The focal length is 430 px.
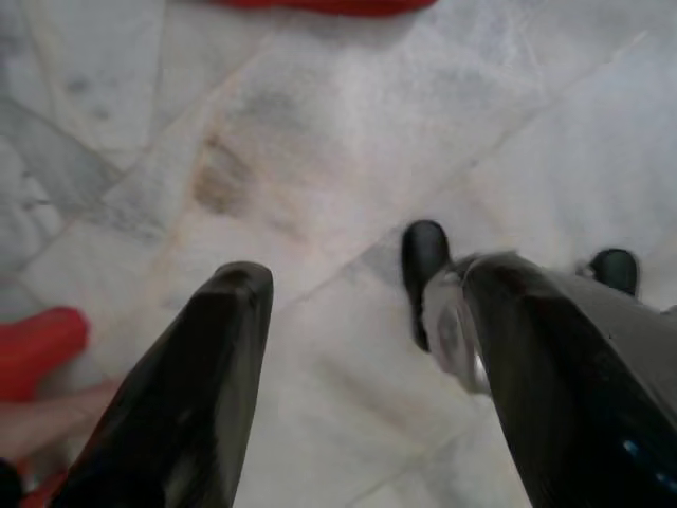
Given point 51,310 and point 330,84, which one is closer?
point 330,84

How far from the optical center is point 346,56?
59.2 cm

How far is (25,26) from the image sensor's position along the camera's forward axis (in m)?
0.619

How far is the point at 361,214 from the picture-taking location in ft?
2.027

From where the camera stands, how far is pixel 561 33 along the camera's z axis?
0.573 m

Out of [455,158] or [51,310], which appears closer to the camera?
[455,158]

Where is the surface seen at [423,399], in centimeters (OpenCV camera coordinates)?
(12.8, 22.7, 64.9)

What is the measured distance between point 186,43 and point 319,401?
564mm

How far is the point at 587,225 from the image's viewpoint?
603mm

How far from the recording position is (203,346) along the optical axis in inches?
2.54

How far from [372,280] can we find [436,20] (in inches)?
14.66

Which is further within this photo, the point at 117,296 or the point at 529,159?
the point at 117,296

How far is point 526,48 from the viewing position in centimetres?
57.8

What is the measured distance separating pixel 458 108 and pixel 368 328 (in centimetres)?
34.1

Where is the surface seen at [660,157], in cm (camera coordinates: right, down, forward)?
(44.6, -13.0, 58.7)

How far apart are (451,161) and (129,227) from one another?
488 mm

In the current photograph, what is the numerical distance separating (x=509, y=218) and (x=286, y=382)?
0.414 metres

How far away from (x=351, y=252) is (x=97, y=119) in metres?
0.425

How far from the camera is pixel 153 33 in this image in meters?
0.608

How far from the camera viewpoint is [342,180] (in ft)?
2.012

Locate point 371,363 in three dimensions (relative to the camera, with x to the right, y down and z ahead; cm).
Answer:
(4.9, 17.1, 64.6)
